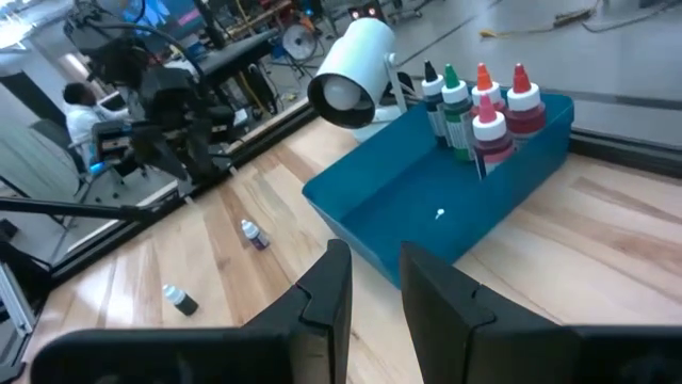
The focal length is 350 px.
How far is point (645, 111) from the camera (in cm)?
161.0
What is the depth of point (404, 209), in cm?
41.6
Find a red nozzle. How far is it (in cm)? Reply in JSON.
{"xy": [522, 83], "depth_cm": 31.6}
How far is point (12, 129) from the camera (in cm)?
360.4
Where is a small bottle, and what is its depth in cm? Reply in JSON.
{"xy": [524, 113], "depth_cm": 32.5}
